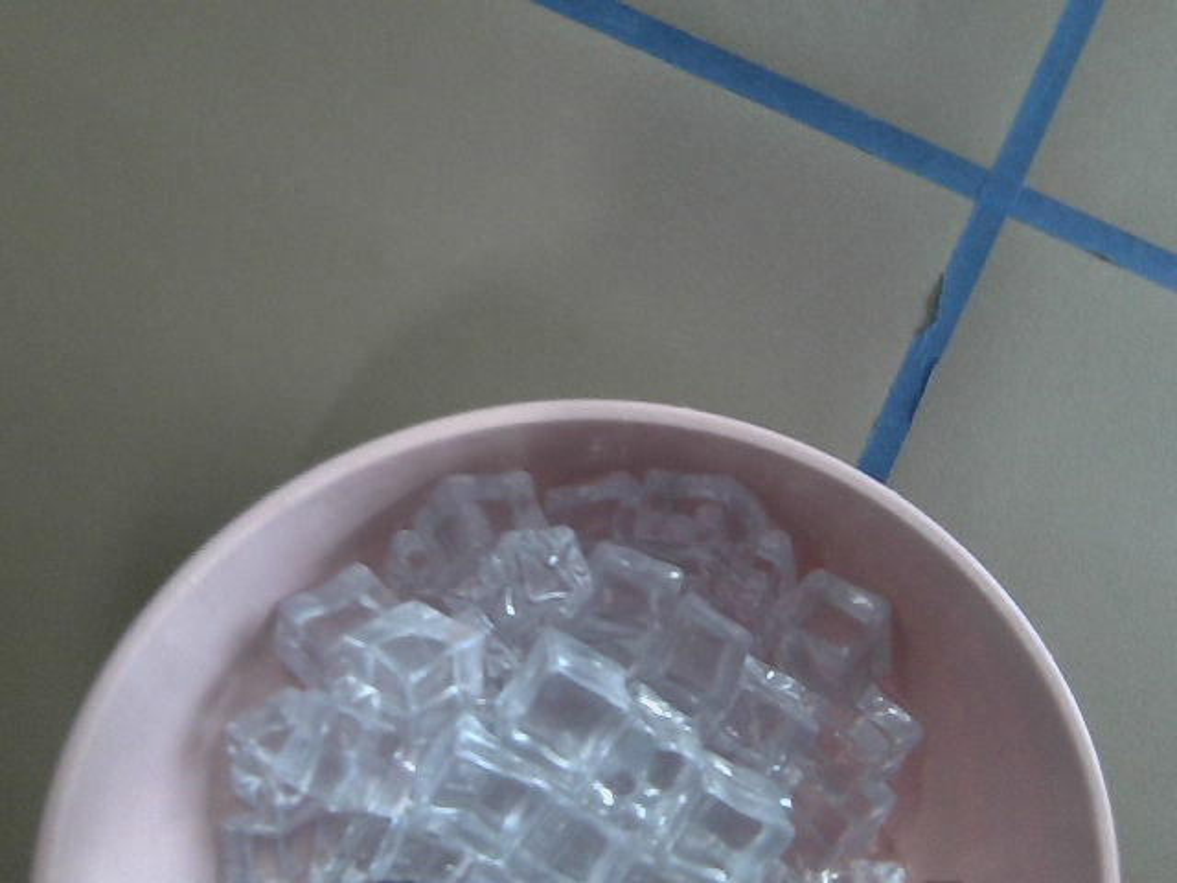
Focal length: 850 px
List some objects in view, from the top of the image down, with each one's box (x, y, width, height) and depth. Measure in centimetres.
1. pink bowl: [35, 401, 1085, 482]; 18.5 cm
2. clear plastic ice cube: [634, 469, 135, 98]; 20.7 cm
3. clear plastic ice cube: [544, 471, 98, 79]; 20.9 cm
4. clear plastic ice cube: [474, 526, 118, 120]; 19.7 cm
5. clear plastic ice cube: [570, 543, 112, 127]; 20.1 cm
6. clear plastic ice cube: [276, 565, 123, 121]; 20.1 cm
7. clear plastic ice cube: [772, 570, 118, 127]; 20.9 cm
8. clear plastic ice cube: [634, 594, 118, 138]; 20.3 cm
9. clear plastic ice cube: [331, 602, 153, 132]; 19.3 cm
10. clear plastic ice cube: [497, 629, 132, 145]; 19.2 cm
11. clear plastic ice cube: [708, 657, 110, 123]; 20.7 cm
12. clear plastic ice cube: [813, 684, 110, 105]; 21.3 cm
13. clear plastic ice cube: [587, 686, 117, 153]; 19.3 cm
14. clear plastic ice cube: [226, 690, 184, 129]; 19.2 cm
15. clear plastic ice cube: [417, 716, 131, 141]; 19.4 cm
16. clear plastic ice cube: [669, 756, 124, 123]; 19.3 cm
17. clear plastic ice cube: [787, 776, 109, 94]; 21.5 cm
18. clear plastic ice cube: [509, 798, 114, 85]; 19.5 cm
19. clear plastic ice cube: [221, 813, 173, 70]; 20.4 cm

